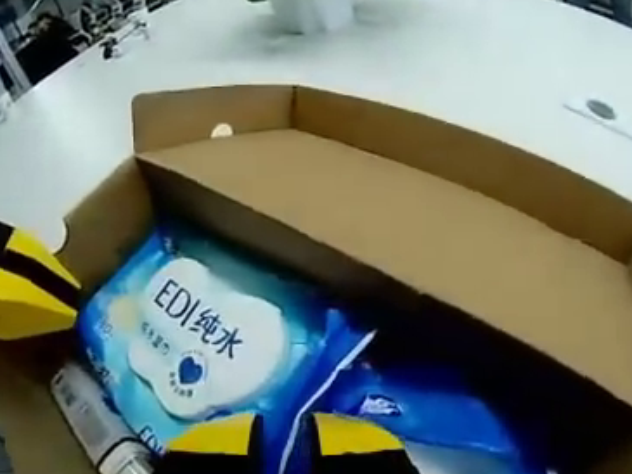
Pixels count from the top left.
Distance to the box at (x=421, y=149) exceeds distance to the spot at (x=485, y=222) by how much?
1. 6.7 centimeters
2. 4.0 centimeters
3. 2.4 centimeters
1

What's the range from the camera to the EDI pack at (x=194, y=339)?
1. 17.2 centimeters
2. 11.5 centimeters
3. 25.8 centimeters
1

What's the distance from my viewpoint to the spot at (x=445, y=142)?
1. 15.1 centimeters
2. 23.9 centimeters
2

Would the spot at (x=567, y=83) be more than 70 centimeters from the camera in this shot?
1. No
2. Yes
1

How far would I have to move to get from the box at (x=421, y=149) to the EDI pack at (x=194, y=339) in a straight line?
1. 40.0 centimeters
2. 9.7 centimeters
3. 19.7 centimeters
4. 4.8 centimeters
3

